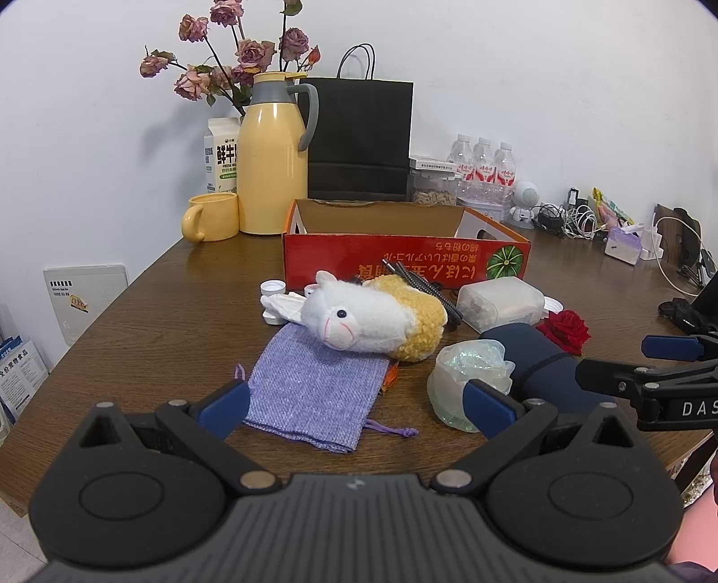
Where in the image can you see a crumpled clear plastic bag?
(467, 377)

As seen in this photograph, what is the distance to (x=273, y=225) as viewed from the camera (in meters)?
0.593

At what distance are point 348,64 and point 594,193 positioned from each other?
82.6 centimetres

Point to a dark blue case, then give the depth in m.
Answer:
[530, 359], 0.246 m

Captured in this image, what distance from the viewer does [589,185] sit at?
2.766ft

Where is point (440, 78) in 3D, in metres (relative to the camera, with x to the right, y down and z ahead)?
(0.213, -0.569, 0.702)

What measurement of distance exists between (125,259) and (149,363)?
816 millimetres

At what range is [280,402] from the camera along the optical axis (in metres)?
0.219

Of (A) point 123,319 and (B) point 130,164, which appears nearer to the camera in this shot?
(A) point 123,319

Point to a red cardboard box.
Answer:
(407, 259)

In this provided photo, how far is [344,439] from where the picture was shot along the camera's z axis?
0.197m

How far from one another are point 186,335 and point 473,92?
0.861m

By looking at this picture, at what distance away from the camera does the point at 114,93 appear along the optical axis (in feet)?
2.047

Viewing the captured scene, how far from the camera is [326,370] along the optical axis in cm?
24.8

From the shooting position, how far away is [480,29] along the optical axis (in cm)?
63.2

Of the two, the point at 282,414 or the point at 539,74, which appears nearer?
the point at 282,414

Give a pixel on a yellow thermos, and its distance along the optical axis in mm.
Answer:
(272, 157), 539 mm

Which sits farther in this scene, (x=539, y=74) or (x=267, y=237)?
(x=539, y=74)

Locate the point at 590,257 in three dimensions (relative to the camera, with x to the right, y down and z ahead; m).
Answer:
(0.545, -0.100, 0.640)

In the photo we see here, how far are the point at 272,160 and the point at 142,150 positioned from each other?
507 mm

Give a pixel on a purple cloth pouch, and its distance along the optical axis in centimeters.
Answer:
[314, 395], 22.7 centimeters

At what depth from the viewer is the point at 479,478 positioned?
0.195ft

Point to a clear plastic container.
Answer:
(498, 303)
